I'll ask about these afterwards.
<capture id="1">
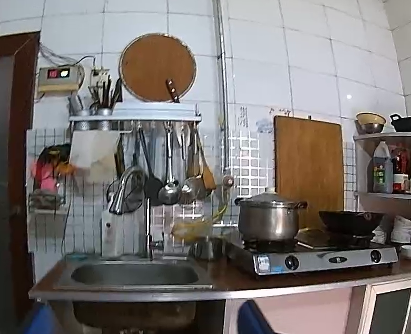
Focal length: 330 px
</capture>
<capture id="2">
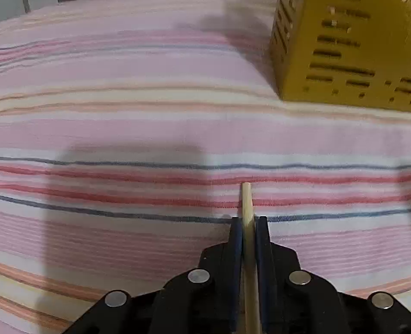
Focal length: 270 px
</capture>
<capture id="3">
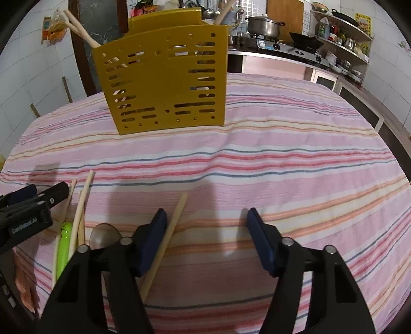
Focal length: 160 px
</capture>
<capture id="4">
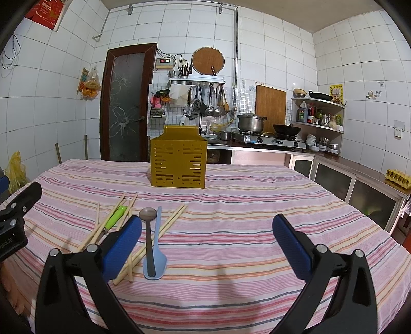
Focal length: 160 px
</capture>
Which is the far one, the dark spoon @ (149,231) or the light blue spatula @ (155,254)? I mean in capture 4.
The dark spoon is the more distant one.
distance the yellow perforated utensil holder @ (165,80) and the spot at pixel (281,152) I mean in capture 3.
About 15.6 cm apart.
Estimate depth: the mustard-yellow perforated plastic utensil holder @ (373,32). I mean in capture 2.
About 12.3 cm from the camera.
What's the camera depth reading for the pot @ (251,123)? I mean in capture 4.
The depth is 134.5 cm.
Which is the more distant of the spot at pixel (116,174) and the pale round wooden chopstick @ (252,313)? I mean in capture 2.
It would be the spot at pixel (116,174).
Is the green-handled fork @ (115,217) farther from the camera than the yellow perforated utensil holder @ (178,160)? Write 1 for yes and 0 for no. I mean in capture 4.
0
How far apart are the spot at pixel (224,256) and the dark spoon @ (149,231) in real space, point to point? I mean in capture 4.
I get 12.7 cm.
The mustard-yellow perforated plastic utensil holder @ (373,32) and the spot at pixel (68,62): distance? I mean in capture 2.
It's about 23.9 cm.
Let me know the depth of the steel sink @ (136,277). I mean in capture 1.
About 107.1 cm.
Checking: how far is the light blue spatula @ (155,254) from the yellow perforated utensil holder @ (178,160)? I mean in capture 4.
Best guess: 26.5 cm.
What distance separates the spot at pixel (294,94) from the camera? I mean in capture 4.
168.9 cm.
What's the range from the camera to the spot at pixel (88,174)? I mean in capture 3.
14.8 cm from the camera.
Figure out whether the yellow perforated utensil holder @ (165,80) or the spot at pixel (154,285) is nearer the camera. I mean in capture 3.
Closer: the spot at pixel (154,285)
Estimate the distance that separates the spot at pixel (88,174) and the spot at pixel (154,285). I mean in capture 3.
The distance is about 14.0 cm.
